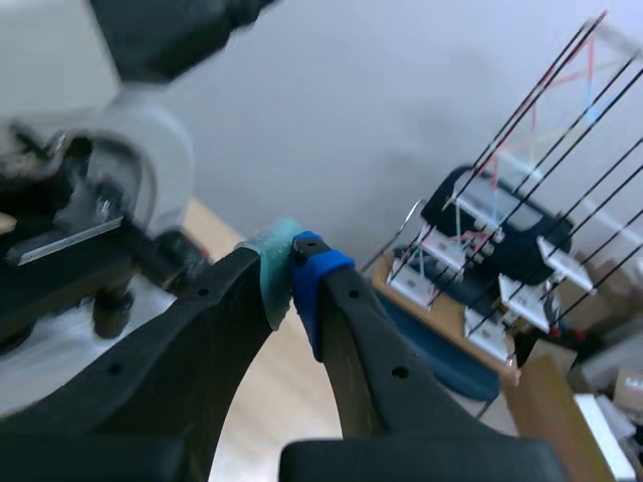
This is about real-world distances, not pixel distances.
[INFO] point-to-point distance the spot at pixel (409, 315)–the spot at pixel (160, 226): 99.1 centimetres
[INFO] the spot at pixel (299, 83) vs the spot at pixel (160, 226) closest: the spot at pixel (160, 226)
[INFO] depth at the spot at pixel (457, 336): 117.1 centimetres
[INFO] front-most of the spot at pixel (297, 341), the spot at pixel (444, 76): the spot at pixel (297, 341)
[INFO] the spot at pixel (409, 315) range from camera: 120.2 centimetres
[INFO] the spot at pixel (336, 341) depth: 8.8 centimetres
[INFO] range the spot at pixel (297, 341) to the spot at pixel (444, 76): 101.5 centimetres
